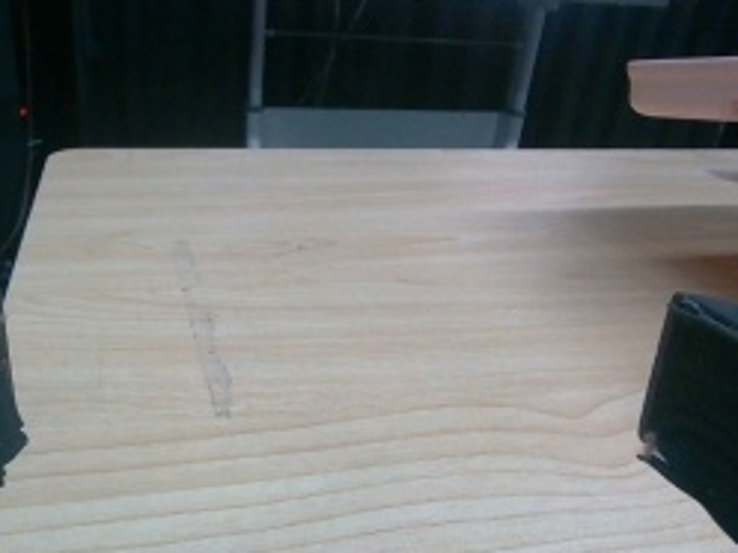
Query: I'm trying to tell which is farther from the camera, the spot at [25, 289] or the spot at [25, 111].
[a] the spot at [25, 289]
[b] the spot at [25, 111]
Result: [b]
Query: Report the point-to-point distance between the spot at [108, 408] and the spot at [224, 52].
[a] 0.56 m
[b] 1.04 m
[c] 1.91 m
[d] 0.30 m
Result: [b]
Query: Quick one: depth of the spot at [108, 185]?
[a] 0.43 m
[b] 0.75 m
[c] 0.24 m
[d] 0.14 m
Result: [a]
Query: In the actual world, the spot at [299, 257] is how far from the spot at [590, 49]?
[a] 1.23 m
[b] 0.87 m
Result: [a]
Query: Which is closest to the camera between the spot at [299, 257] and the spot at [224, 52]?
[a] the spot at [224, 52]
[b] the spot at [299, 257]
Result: [b]
